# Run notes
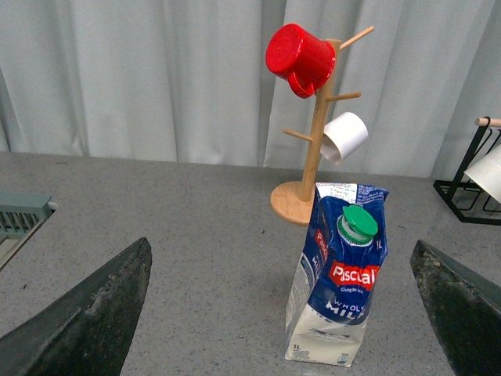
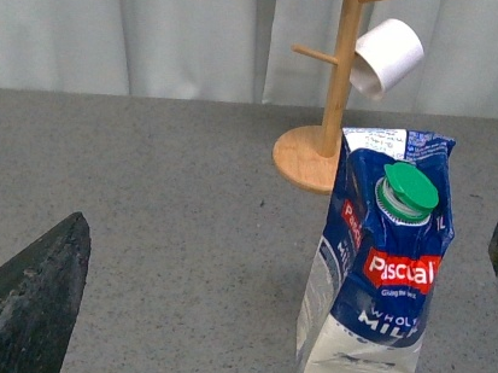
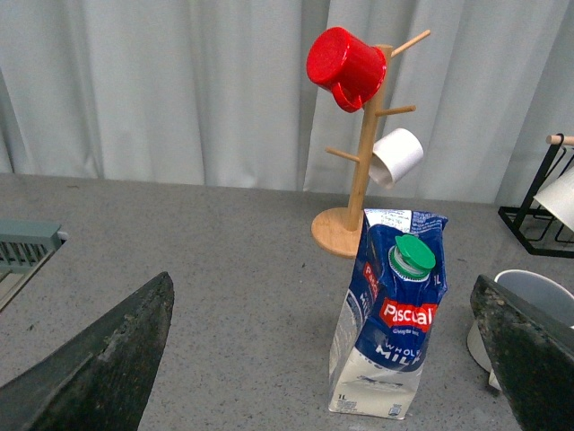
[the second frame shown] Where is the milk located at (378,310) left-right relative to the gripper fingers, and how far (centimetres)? 6.2 centimetres to the right.
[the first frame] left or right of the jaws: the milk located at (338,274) Right.
